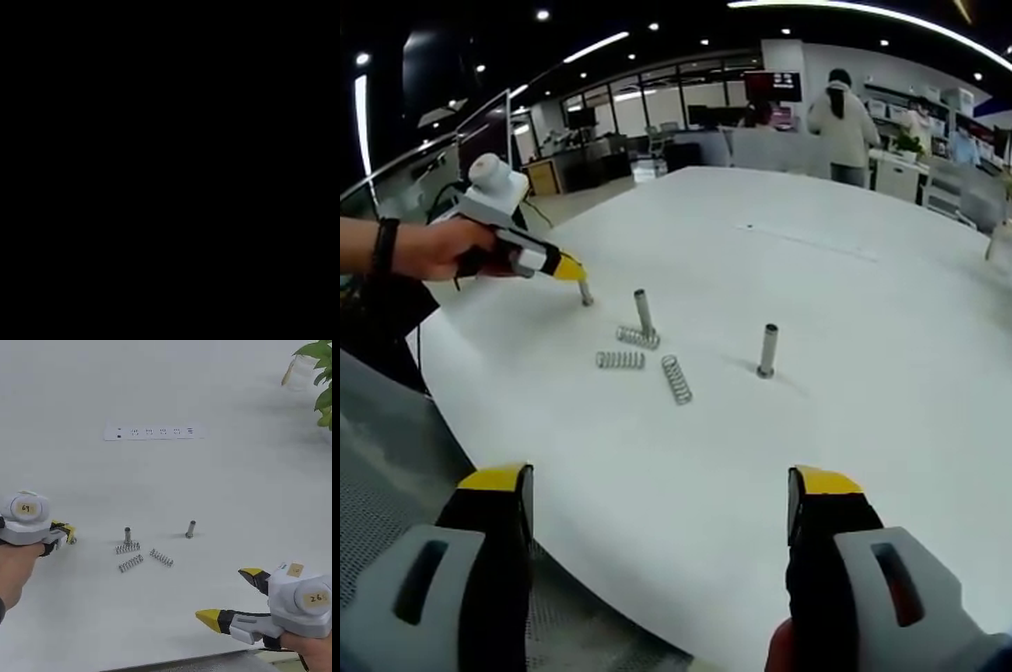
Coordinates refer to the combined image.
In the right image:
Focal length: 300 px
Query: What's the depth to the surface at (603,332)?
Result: 0.353 meters
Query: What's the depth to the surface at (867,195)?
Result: 0.734 meters
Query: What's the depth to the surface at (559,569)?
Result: 0.163 meters
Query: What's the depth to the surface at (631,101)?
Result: 4.548 meters
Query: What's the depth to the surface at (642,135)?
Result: 4.877 meters
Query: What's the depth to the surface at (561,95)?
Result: 4.312 meters
